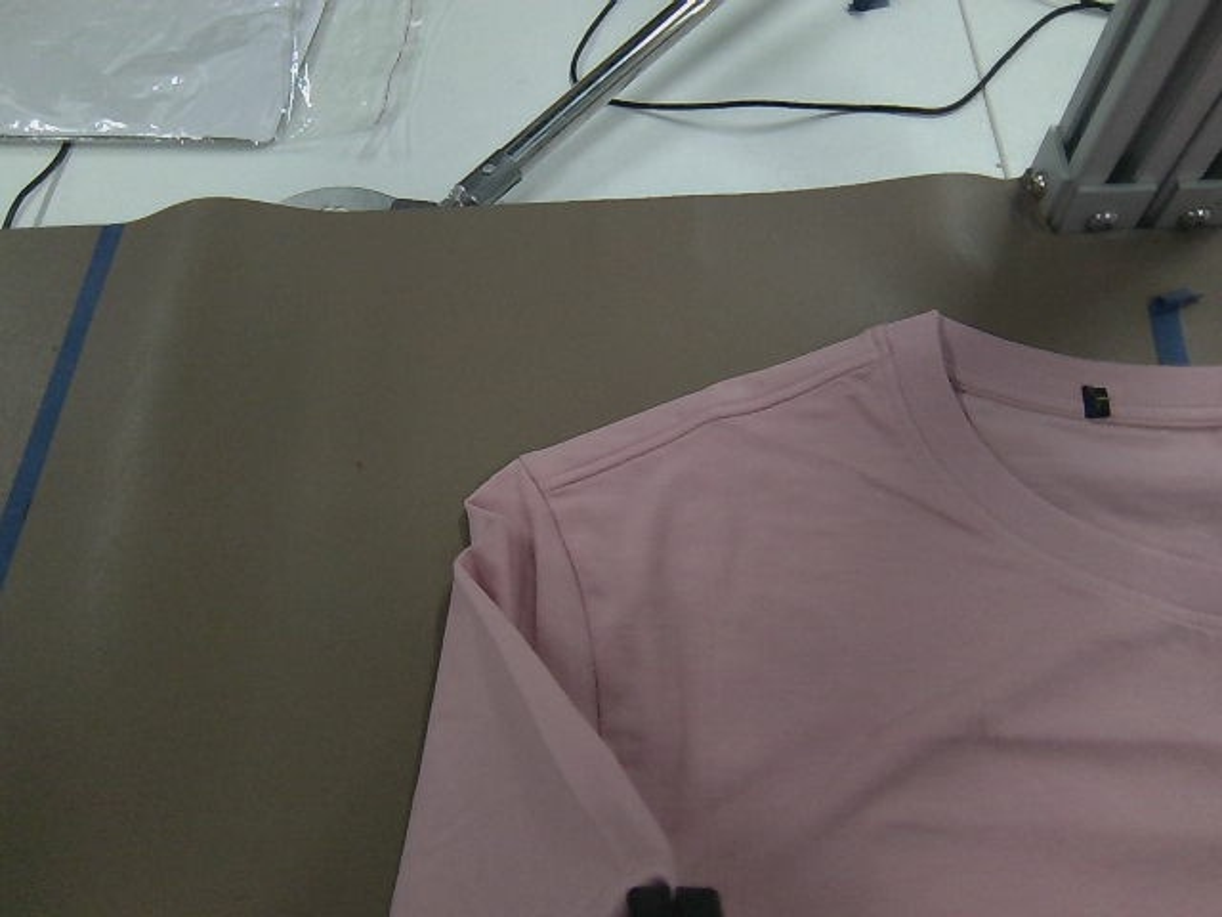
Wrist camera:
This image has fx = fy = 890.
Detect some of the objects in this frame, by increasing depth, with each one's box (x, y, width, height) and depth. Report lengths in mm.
- blue tape strip: [1149, 288, 52, 79], 306 mm
- metal pole: [441, 0, 279, 206], 470 mm
- clear plastic bag: [284, 0, 138, 139], 556 mm
- clear plastic bag: [0, 0, 325, 143], 569 mm

